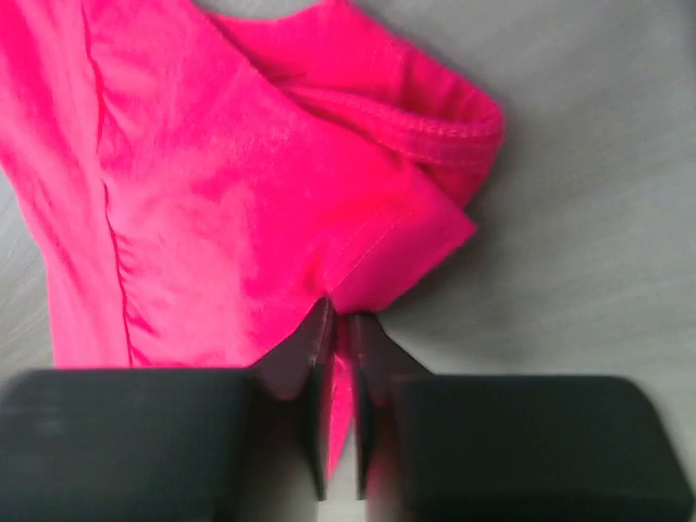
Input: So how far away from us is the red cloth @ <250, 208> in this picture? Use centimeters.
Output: 15.7 cm
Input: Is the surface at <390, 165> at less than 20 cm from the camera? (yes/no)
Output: yes
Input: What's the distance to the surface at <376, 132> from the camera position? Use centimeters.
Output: 12.5 cm
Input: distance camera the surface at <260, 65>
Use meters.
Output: 0.143 m
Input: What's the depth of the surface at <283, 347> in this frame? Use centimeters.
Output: 9.9 cm
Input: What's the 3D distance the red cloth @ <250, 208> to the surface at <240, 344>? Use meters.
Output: 0.062 m
